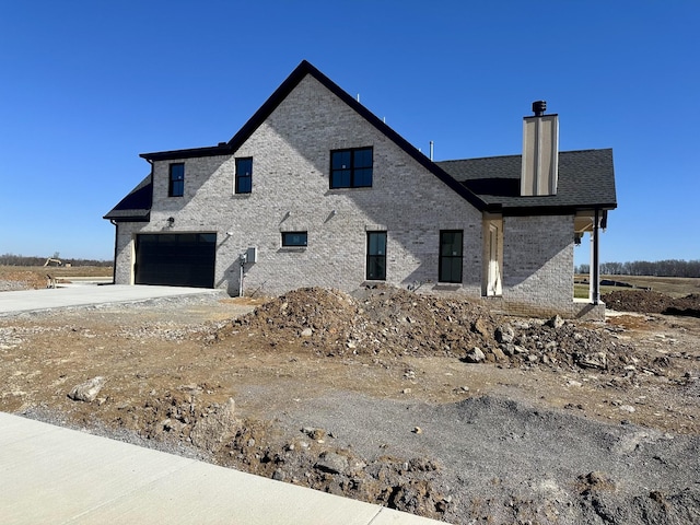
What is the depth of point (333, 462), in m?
3.865
